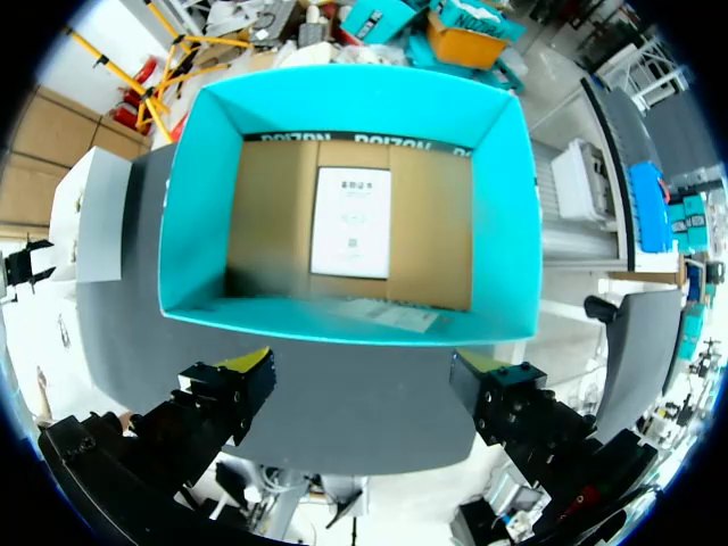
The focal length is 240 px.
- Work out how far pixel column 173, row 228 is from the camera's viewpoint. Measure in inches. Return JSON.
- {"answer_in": 8.1}
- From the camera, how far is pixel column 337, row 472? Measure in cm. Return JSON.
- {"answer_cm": 35.0}
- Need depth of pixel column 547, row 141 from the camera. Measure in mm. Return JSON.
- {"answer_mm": 346}
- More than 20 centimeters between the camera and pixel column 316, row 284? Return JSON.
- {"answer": true}
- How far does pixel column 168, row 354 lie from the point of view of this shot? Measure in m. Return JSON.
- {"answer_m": 0.343}
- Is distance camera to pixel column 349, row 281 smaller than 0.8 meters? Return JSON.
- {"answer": true}
